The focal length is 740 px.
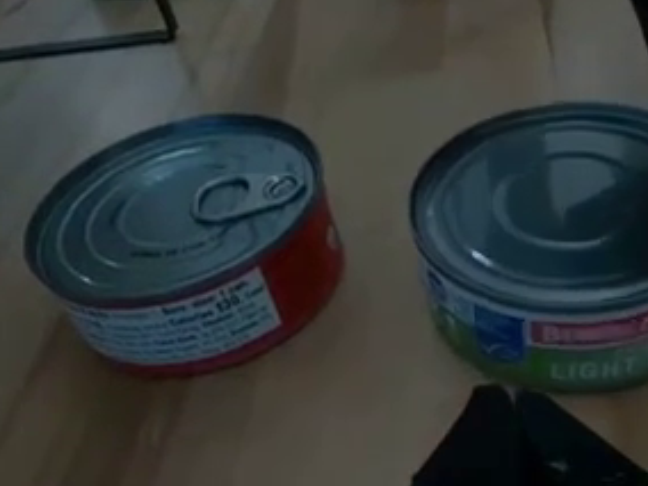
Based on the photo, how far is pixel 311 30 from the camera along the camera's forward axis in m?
0.375

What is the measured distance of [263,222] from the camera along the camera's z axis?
8.28 inches

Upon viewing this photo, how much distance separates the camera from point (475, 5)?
14.22 inches

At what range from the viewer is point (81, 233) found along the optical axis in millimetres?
223

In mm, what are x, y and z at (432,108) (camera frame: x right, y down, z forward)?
(44, -53, 296)

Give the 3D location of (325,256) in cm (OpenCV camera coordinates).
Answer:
(0.1, 0.4, 21.8)

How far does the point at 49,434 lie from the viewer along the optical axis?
0.681 feet

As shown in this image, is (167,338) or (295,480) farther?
(167,338)

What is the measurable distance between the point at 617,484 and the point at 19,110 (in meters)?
0.352

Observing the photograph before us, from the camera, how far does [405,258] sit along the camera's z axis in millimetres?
229

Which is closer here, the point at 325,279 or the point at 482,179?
the point at 482,179

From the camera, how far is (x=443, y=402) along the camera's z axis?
18.3 cm

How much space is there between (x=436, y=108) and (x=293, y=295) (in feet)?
0.400

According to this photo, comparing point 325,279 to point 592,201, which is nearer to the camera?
point 592,201

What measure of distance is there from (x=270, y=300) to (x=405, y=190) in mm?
75

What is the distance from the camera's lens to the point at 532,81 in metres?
0.295

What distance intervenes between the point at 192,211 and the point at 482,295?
0.303 ft

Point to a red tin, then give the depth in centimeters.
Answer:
(192,247), 20.9 centimeters
